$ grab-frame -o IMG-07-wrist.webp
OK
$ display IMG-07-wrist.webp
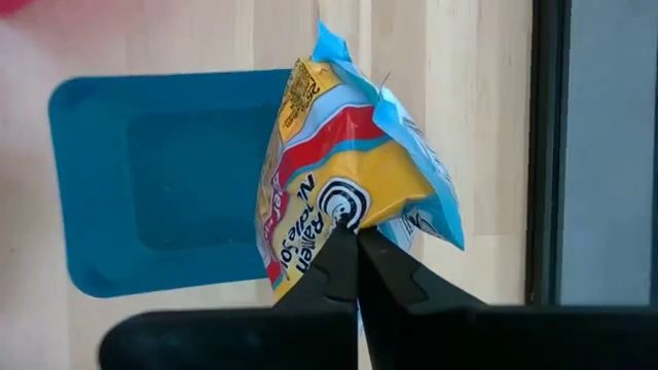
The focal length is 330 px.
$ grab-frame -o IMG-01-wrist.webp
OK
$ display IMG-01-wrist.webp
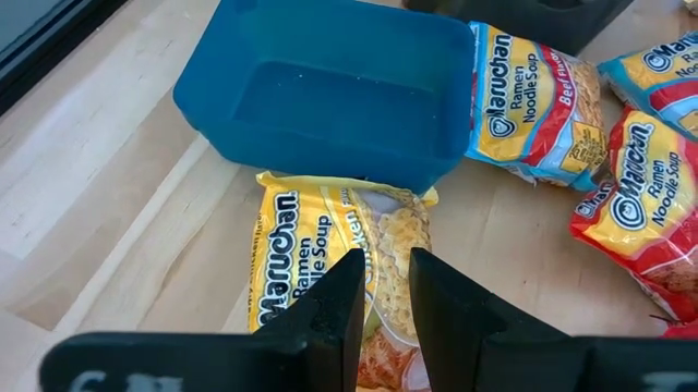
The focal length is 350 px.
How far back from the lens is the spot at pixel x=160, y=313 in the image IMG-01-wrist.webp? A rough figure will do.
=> 22cm
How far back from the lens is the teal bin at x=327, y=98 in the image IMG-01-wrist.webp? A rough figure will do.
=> 30cm
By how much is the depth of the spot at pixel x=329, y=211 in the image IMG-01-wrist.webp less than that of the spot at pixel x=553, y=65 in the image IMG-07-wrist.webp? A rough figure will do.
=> 6cm
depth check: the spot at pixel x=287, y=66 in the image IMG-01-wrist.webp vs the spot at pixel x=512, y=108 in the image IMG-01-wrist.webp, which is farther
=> the spot at pixel x=287, y=66 in the image IMG-01-wrist.webp
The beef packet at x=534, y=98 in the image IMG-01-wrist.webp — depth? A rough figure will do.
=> 26cm
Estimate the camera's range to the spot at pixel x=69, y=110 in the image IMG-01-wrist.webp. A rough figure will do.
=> 28cm
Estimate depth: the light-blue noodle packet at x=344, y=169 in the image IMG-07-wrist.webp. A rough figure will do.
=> 10cm
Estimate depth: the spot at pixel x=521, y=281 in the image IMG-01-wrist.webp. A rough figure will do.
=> 25cm
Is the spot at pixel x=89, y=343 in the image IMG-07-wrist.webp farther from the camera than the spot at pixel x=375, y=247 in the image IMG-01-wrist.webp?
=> yes
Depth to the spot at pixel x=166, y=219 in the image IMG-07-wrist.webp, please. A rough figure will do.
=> 26cm
